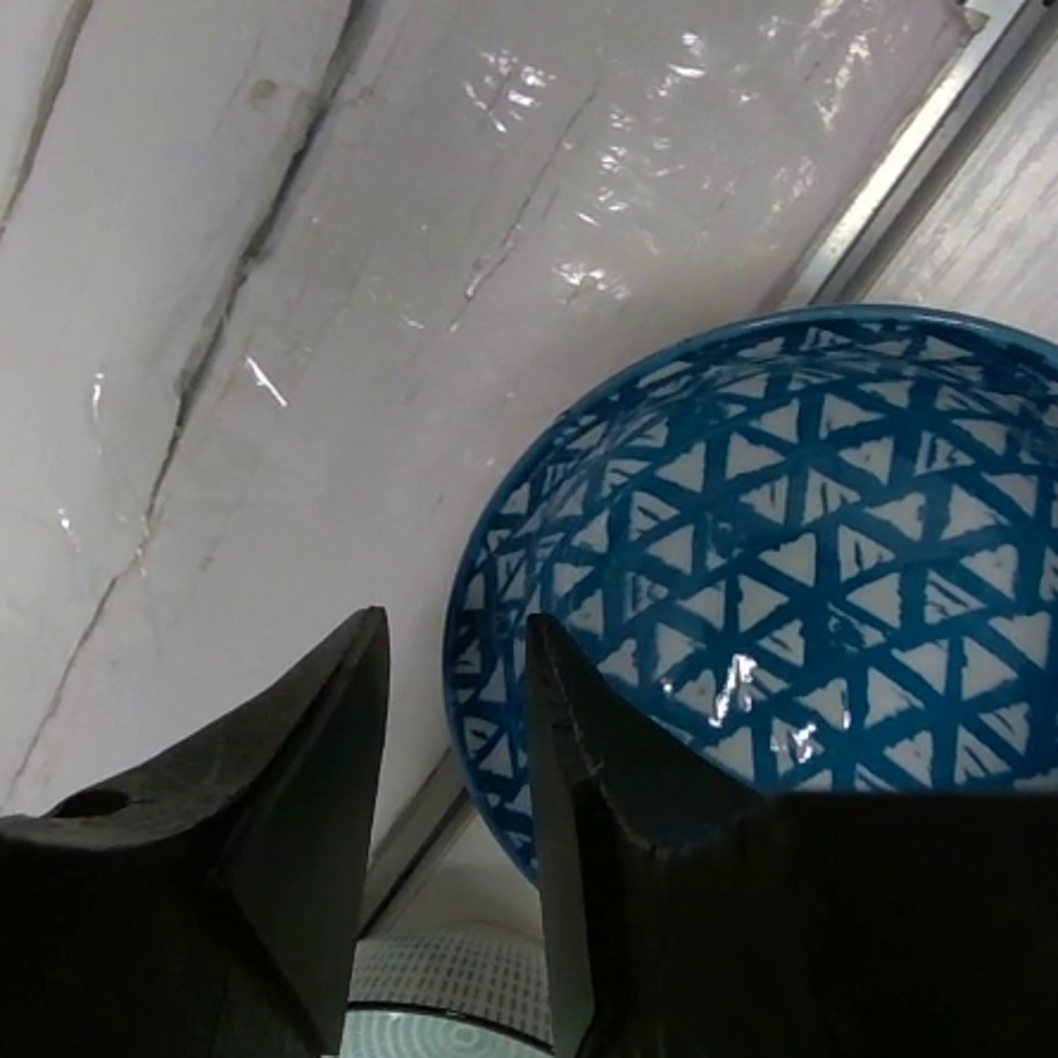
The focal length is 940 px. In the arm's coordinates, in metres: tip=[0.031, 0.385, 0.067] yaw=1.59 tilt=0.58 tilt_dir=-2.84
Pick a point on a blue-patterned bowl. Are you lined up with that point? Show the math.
Blue-patterned bowl: pixel (847, 569)
Going straight down, the gripper lands at: (451, 632)
Gap right in the image ≈ 0.068 m
Gap up in the image ≈ -0.002 m
Image right, in the arm's axes = (cos(yaw), sin(yaw)) = (cos(1.59), sin(1.59)) = (-0.019, 1.000)
Image up, in the arm's axes = (-sin(yaw), cos(yaw)) = (-1.000, -0.019)
Move = gap right * image right + gap up * image up = 0.068 * (-0.019, 1.000) + (-0.002) * (-1.000, -0.019) = (0.001, 0.068) m
New position = tip + move = (0.031, 0.385) + (0.001, 0.068) = (0.032, 0.453) m
Distance to move = sqrt(0.001^2 + 0.068^2) = 0.068 m
Lined up (within 0.02 m)? 0.068 >= 0.02, so no
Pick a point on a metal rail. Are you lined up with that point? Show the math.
Metal rail: pixel (942, 117)
Going straight down, the gripper lands at: (451, 632)
Gap right in the image ≈ 0.076 m
Gap up in the image ≈ 0.080 m
Image right, in the arm's axes = (cos(yaw), sin(yaw)) = (cos(1.59), sin(1.59)) = (-0.019, 1.000)
Image up, in the arm's axes = (-sin(yaw), cos(yaw)) = (-1.000, -0.019)
Move = gap right * image right + gap up * image up = 0.076 * (-0.019, 1.000) + 0.080 * (-1.000, -0.019) = (-0.081, 0.074) m
New position = tip + move = (0.031, 0.385) + (-0.081, 0.074) = (-0.050, 0.459) m
Distance to move = sqrt((-0.081)^2 + 0.074^2) = 0.110 m
Lined up (within 0.02 m)? 0.110 >= 0.02, so no
